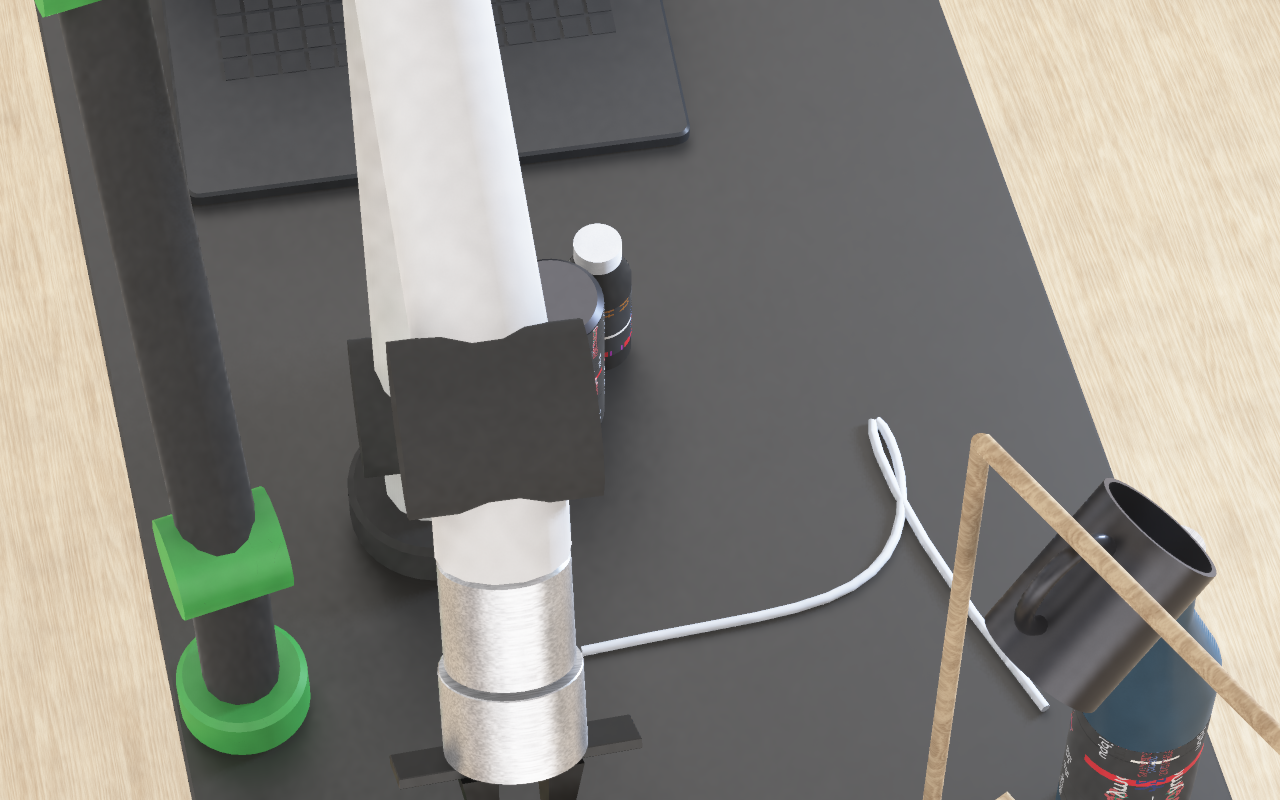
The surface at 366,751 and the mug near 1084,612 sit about 0.58 meters from each other.
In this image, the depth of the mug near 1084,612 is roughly 1.90 meters.
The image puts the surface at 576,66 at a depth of 2.62 meters.
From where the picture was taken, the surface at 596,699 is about 2.36 meters away.
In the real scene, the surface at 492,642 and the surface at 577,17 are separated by 0.89 meters, point to point.
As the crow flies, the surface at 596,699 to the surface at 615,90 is 0.46 meters.
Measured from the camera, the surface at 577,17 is 2.64 meters away.
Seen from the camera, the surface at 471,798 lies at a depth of 1.88 meters.
